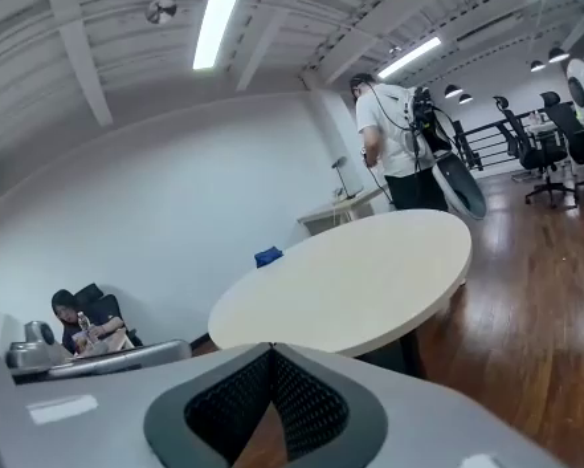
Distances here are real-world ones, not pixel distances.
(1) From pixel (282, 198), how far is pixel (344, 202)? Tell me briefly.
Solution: The estimated distance from pixel (344, 202) to pixel (282, 198) is 0.78 m.
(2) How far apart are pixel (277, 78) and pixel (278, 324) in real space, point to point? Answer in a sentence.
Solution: The direct distance between pixel (277, 78) and pixel (278, 324) works out to 3.20 m.
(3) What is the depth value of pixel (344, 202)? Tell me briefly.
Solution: Pixel (344, 202) appears at a camera distance of 2.04 m.
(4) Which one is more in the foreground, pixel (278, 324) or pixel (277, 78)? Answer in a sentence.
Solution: Looking at pixel (278, 324) and pixel (277, 78), what sits nearer the lens is pixel (278, 324).
